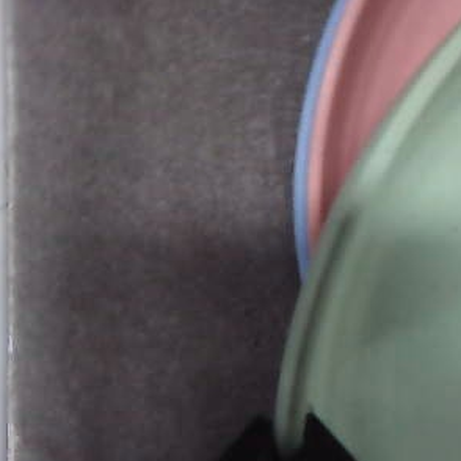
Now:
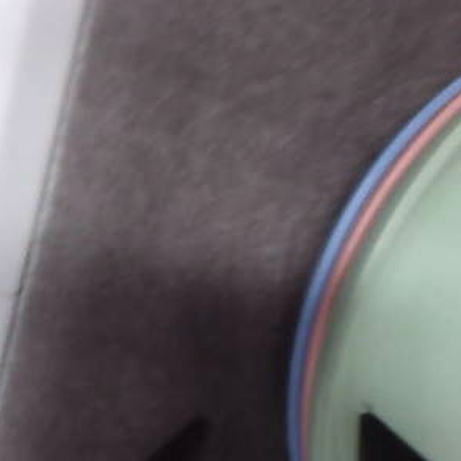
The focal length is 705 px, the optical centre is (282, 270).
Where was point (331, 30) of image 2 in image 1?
out of view
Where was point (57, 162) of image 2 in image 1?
[10, 63]
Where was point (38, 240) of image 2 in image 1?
[9, 148]
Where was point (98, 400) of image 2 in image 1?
[107, 306]
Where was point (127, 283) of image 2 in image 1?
[111, 180]
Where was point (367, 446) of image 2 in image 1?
on the gripper
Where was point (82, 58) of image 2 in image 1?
out of view
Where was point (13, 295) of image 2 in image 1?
out of view
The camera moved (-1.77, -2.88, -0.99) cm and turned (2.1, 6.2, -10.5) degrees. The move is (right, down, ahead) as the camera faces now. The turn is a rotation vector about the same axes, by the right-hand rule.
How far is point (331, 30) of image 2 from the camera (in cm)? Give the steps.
Same point in image 1: out of view, so can't triangulate
Depth by eye ≈ 18.9 cm
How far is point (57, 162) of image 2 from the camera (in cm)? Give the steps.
Same point in image 1: (10, 63)
Lens distortion: small
Without the rotation = (10, 63) rotated by (-2.1, -6.2, 10.5) degrees = (-35, 27)
Disparity in y = 27 - 162 = -135 px
Pixels from centre = 27 - 270 = -243 px
Depth = (focal length · move down - pixels from centre · move ahead) / disparity = (705 · (-2.88) - (-243) · (-0.99)) / (-135) = (-2030.4 - 240.57) / (-135) = -2270.97 / (-135) = 16.8 cm
